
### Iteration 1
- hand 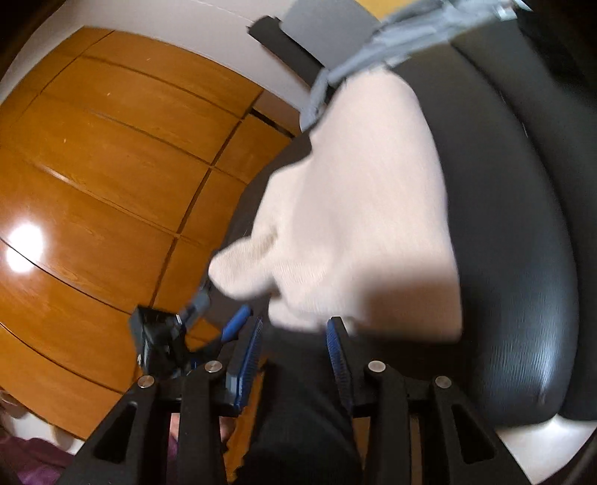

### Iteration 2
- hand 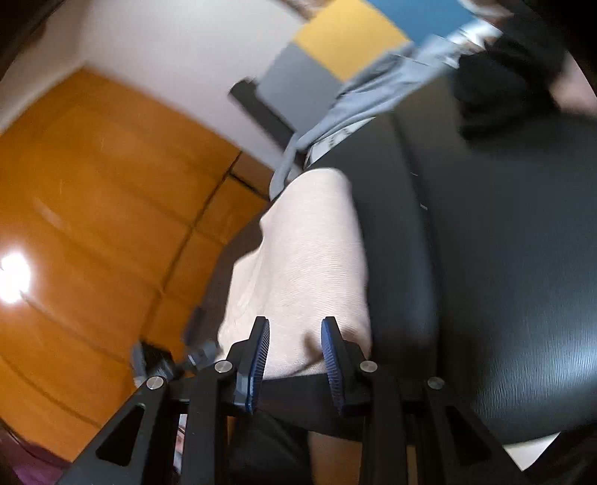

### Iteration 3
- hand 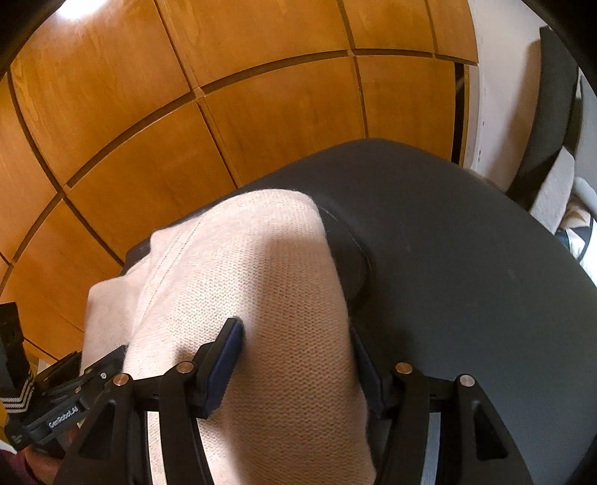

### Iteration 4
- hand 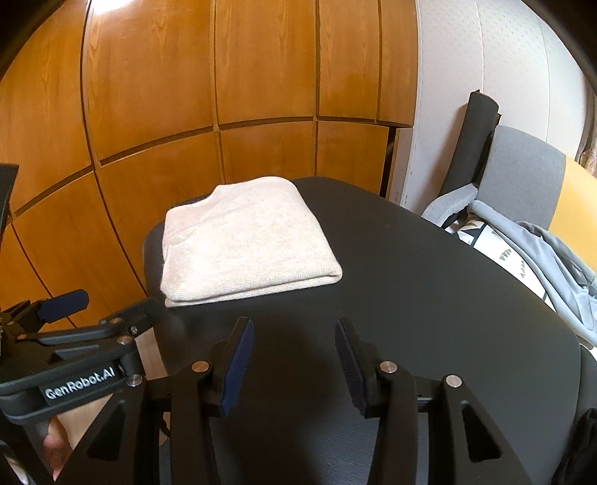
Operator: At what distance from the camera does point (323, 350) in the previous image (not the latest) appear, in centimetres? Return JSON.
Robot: {"value_cm": 8.7}
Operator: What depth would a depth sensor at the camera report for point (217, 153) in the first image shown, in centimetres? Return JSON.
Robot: {"value_cm": 103.8}
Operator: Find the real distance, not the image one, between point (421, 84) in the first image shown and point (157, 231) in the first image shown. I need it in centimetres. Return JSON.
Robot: {"value_cm": 102.0}
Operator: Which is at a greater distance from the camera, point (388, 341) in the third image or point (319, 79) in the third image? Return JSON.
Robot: {"value": "point (319, 79) in the third image"}
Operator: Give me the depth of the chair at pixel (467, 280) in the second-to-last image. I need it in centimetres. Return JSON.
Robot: {"value_cm": 12.5}
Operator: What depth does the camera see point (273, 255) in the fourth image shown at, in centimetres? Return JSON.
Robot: {"value_cm": 30.0}
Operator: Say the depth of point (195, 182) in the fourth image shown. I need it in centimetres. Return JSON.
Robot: {"value_cm": 65.6}
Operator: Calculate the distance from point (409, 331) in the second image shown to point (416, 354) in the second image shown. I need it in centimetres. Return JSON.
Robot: {"value_cm": 1.8}
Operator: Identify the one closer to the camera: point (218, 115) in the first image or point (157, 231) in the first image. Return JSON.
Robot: {"value": "point (157, 231) in the first image"}
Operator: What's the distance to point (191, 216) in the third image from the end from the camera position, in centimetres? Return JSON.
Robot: {"value_cm": 114.9}
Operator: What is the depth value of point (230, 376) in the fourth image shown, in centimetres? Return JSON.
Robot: {"value_cm": 7.6}
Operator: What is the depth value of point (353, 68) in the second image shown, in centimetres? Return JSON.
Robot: {"value_cm": 66.0}
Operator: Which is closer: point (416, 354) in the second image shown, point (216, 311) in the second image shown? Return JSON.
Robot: {"value": "point (416, 354) in the second image shown"}
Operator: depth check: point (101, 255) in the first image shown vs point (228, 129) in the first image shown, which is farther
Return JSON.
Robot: {"value": "point (228, 129) in the first image shown"}
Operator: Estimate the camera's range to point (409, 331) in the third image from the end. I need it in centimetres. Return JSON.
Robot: {"value_cm": 13.5}
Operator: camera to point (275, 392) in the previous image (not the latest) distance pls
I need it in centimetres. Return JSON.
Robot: {"value_cm": 7.9}
